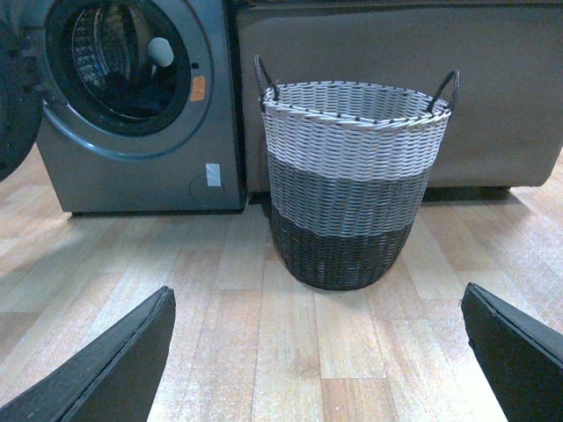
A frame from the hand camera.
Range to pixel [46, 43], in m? 0.791 m
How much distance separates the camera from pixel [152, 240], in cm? 102.7 cm
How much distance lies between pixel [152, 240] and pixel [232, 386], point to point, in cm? 54.7 cm
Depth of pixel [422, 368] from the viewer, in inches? 25.6 in
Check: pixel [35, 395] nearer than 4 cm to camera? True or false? false
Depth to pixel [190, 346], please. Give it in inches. 27.9 in
